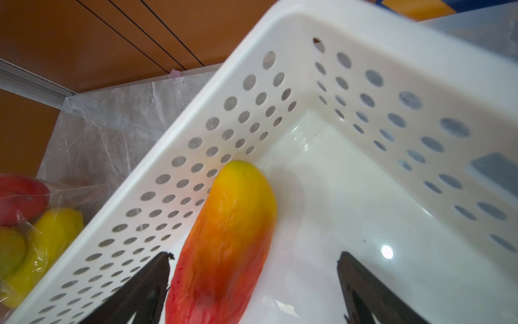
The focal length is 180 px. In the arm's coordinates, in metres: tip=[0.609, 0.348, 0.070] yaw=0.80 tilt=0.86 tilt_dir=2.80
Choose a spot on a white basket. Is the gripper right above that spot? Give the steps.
White basket: pixel (196, 157)
Going straight down, the gripper lands at: (282, 249)
Offset right in the picture: about -0.032 m
Offset up in the picture: about 0.054 m
Picture right, in the arm's axes = (cos(yaw), sin(yaw)) = (cos(0.80), sin(0.80)) = (0.697, 0.717)
Picture up, in the arm's axes = (-sin(yaw), cos(yaw)) = (-0.717, 0.697)
Move = offset right * picture right + offset up * picture up = -0.032 * (0.697, 0.717) + 0.054 * (-0.717, 0.697) = (-0.061, 0.015) m
New position = tip + move = (0.609, 0.348) + (-0.061, 0.015) = (0.548, 0.363) m
Length of the move = sqrt((-0.061)^2 + 0.015^2) = 0.063 m
Lined up (within 0.02 m)? 0.063 >= 0.02, so no
